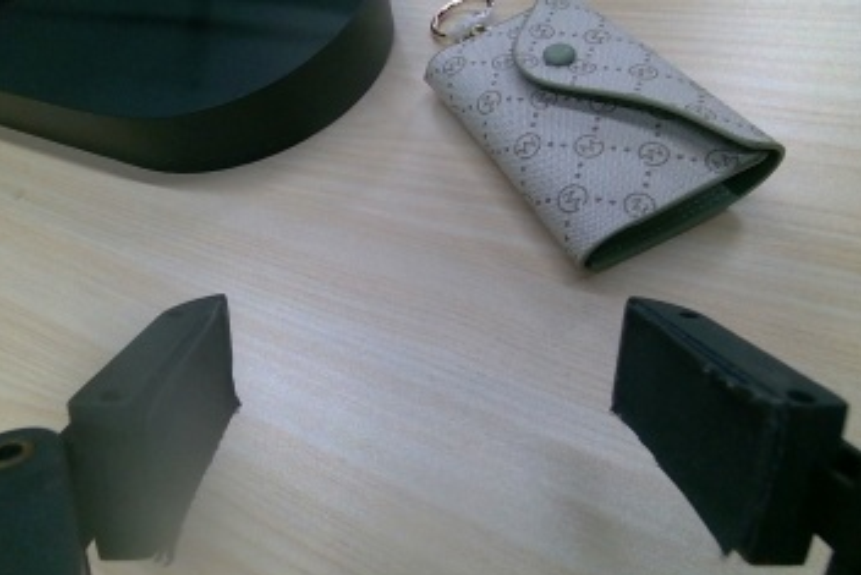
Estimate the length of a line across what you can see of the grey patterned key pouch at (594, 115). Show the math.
Physical size ≈ 6.0 cm
Opposite edges: (514, 182), (663, 59)
Size in pixels = sqrt((663 - 514)^2 + (182 - 59)^2) = 193 px
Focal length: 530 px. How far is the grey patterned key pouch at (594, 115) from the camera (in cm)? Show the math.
Depth = focal length * physical size / size in pixels = 530 * 6.0 / 193 = 16.5 cm
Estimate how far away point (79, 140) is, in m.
0.231
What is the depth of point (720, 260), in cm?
15.4
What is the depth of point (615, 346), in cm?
14.7
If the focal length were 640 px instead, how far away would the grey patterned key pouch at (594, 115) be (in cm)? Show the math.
Depth = focal length * physical size / size in pixels = 640 * 6.0 / 193 = 19.9 cm
